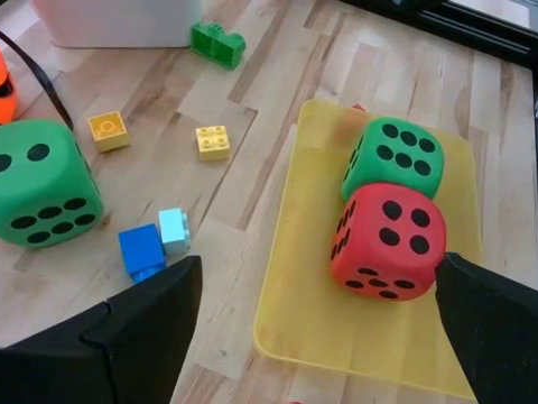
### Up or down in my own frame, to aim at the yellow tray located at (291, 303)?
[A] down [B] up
[A] down

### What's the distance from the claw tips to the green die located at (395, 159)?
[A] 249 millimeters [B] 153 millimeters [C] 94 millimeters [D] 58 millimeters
[A] 249 millimeters

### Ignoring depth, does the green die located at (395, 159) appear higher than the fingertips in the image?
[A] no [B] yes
[B] yes

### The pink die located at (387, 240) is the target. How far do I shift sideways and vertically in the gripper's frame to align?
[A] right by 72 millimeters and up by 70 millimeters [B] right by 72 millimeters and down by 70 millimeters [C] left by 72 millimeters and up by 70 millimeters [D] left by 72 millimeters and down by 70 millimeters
[B] right by 72 millimeters and down by 70 millimeters

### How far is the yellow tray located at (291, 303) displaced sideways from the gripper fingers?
Left by 3 millimeters.

